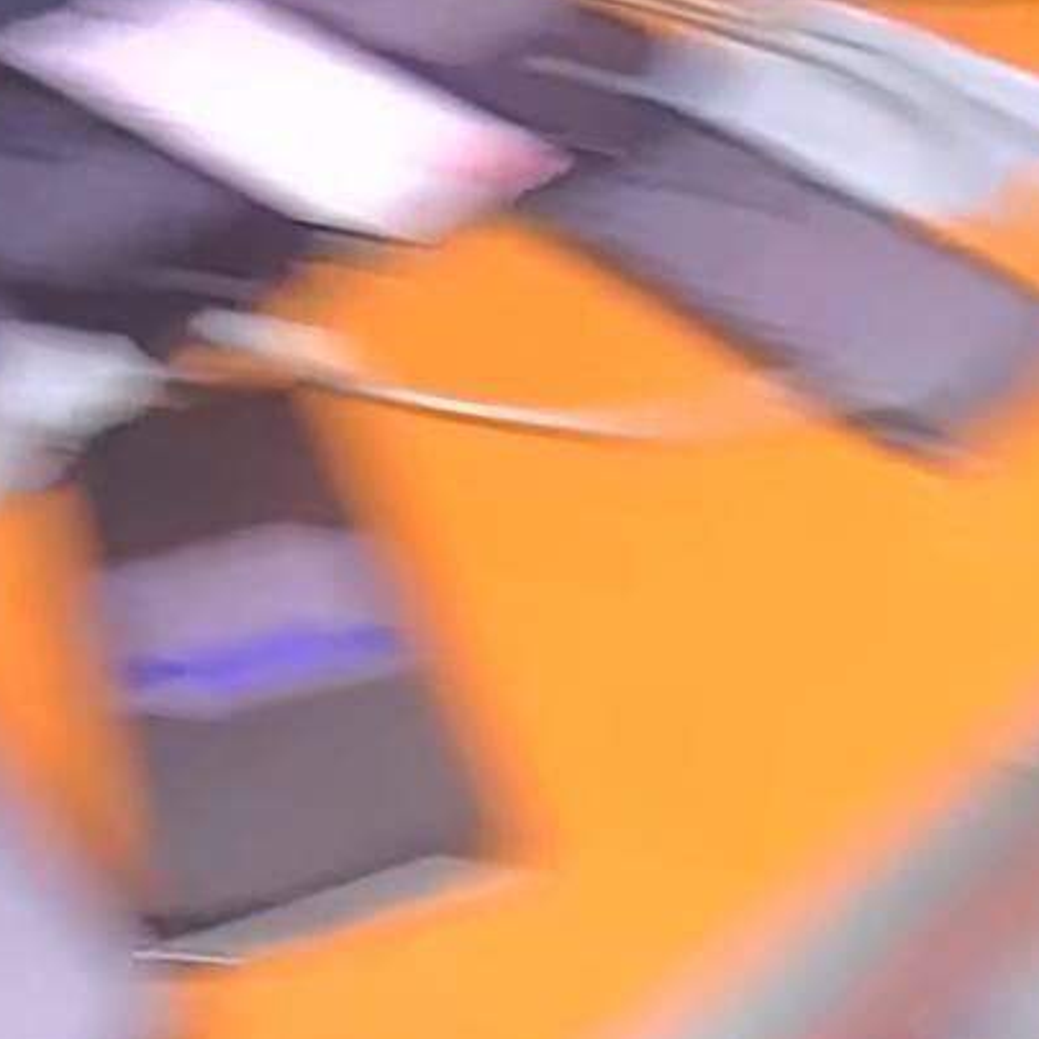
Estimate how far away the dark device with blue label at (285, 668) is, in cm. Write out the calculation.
Endpoints: (169, 405), (340, 916)
Actual size ≈ 12.2 cm
Size in the image = sqrt((340 - 169)^2 + (916 - 405)^2) = 539 px
Focal length ≈ 1620 px
Distance from the camera = focal length * actual size / size in the image = 1620 * 12.2 / 539 = 36.7 cm
